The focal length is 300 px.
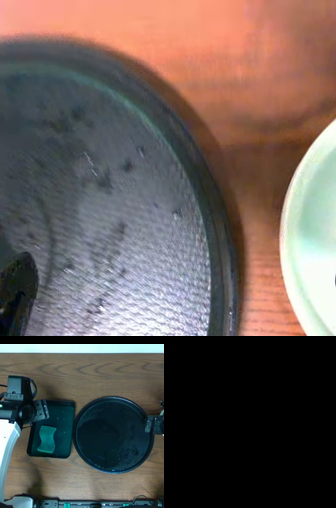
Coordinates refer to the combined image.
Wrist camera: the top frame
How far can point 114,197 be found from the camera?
0.700 feet

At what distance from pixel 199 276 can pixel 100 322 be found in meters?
0.072

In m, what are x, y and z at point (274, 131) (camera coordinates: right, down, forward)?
(0.073, -0.025, 0.204)

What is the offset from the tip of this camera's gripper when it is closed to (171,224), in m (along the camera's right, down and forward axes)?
(-0.002, 0.003, 0.106)

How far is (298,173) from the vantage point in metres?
0.158

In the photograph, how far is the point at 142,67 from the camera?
23.5 cm

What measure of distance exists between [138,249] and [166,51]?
149 millimetres

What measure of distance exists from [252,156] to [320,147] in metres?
0.050

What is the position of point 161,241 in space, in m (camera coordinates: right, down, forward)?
(-0.004, 0.048, 0.200)

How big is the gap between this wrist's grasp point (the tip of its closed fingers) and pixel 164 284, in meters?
0.107

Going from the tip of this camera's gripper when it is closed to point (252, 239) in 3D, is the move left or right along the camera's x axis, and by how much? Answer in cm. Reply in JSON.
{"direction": "right", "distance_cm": 5.1}

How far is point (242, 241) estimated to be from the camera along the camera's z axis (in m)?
0.194

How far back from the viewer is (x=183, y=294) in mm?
190

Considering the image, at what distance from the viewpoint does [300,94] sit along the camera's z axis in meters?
0.205

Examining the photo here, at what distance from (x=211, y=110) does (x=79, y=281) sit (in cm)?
14.9

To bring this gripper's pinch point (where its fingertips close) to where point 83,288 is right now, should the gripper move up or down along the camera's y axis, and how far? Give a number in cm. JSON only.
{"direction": "down", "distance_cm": 4.6}

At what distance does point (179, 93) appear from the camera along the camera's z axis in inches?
8.83

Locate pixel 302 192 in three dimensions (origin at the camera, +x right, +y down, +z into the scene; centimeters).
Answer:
(7.6, 1.4, 16.9)

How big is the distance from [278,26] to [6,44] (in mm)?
213

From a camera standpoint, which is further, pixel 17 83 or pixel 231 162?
pixel 17 83

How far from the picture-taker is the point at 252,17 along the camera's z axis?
0.224 meters

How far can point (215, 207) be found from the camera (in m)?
0.193

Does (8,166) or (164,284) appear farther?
(8,166)
